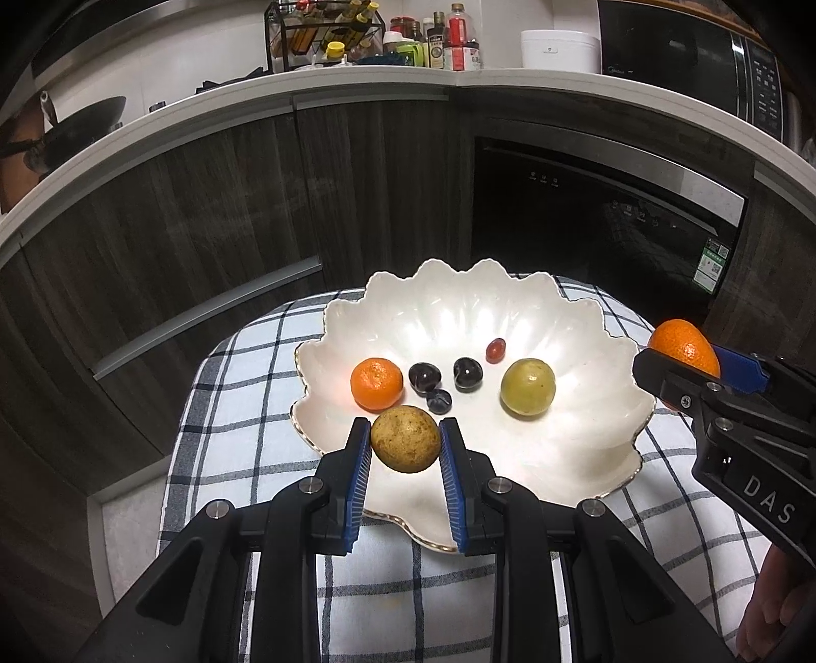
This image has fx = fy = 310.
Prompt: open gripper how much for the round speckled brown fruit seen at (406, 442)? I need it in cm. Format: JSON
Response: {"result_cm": 2.5}

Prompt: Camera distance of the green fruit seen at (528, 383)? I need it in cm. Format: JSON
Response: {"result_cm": 23.5}

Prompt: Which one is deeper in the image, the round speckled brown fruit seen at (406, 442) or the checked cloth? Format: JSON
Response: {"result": "checked cloth"}

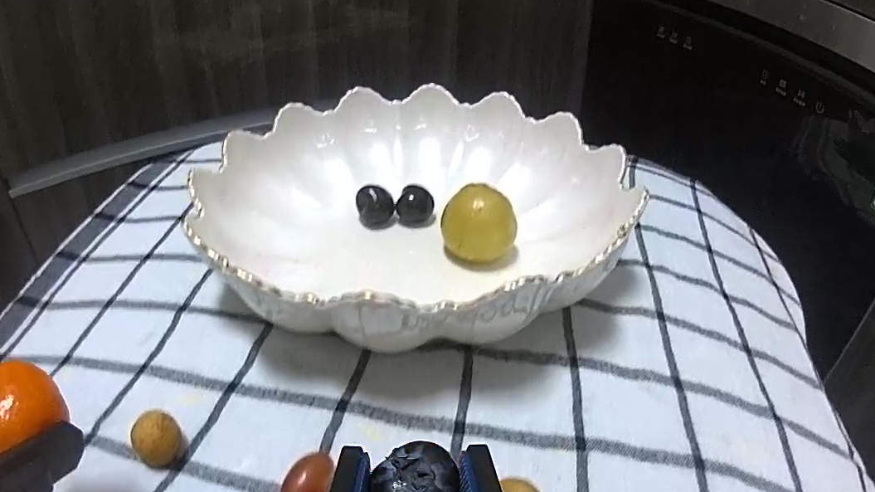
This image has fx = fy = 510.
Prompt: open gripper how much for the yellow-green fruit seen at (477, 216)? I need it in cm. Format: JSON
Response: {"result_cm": 4.7}

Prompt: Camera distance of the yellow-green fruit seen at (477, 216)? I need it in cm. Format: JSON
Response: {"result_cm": 30.3}

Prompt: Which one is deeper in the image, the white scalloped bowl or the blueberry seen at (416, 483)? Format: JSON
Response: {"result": "white scalloped bowl"}

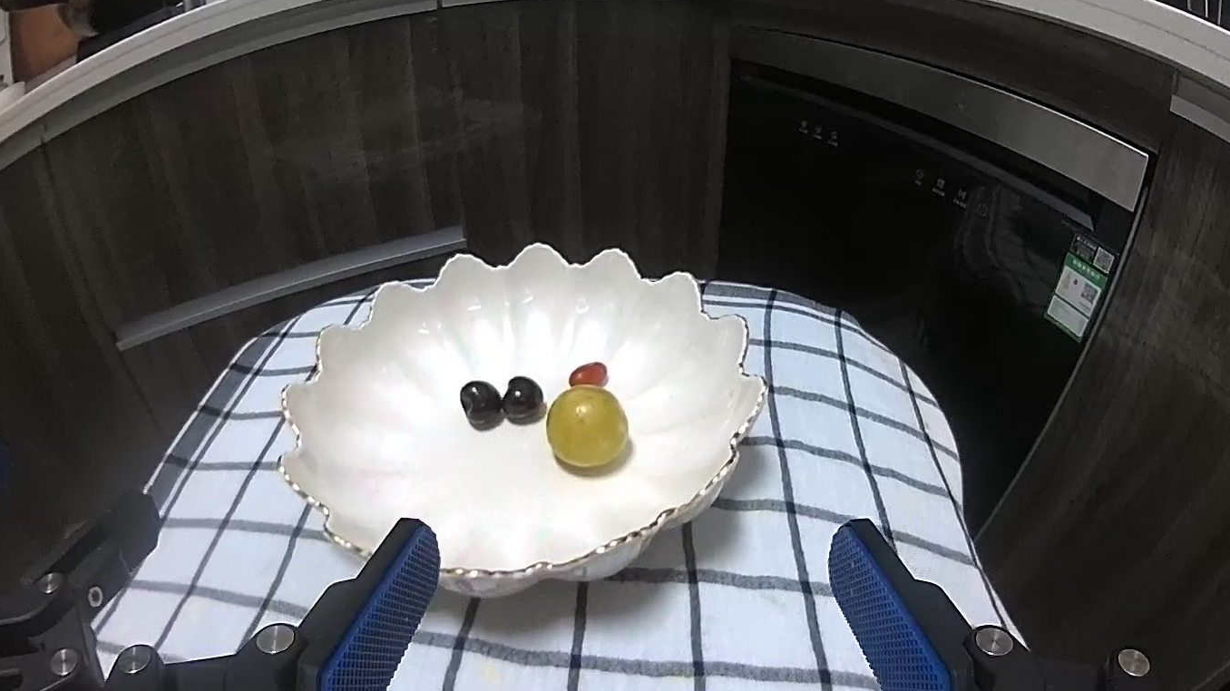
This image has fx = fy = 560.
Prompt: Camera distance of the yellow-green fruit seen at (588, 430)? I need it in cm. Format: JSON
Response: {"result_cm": 31.5}

